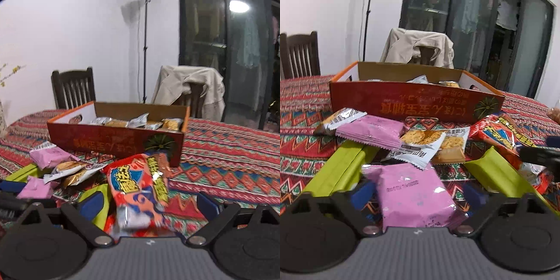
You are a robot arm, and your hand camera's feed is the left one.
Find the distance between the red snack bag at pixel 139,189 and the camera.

Approximately 18.9 cm.

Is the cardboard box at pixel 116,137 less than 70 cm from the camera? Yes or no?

Yes.

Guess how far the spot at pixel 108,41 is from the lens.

Approximately 128.9 cm.

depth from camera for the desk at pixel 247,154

Approximately 31.7 cm.

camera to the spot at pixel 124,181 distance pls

Approximately 20.2 cm.

